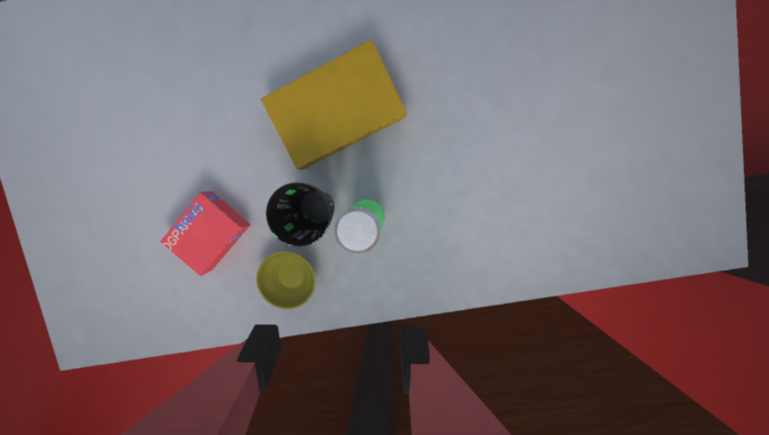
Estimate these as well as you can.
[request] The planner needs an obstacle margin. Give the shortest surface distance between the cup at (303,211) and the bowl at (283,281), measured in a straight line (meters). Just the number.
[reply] 0.042
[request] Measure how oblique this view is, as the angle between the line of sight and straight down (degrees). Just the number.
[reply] 8
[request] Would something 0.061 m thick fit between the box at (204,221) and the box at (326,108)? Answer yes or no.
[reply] yes
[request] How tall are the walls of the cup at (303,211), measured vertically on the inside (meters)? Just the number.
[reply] 0.100
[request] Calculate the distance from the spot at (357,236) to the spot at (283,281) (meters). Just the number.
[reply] 0.210
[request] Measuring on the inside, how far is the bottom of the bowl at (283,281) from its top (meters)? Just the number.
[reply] 0.024
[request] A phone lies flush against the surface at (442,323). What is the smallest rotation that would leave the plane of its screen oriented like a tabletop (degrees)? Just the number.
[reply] 90
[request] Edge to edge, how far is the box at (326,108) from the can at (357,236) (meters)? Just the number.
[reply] 0.079
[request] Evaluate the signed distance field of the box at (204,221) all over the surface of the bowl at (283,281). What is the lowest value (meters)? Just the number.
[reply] 0.054
